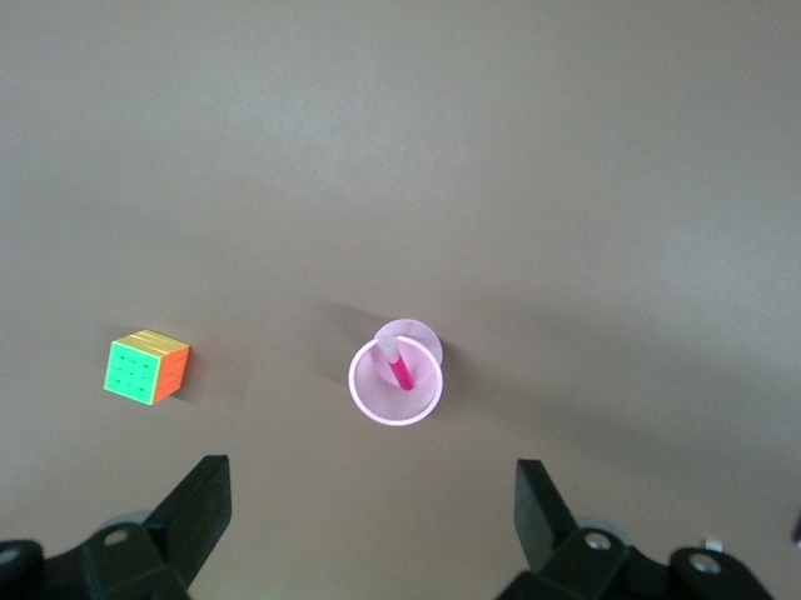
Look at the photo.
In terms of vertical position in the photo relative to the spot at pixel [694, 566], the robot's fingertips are further up.
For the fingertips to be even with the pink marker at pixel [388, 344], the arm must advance 28.5 cm.
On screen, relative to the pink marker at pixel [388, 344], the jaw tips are lower.
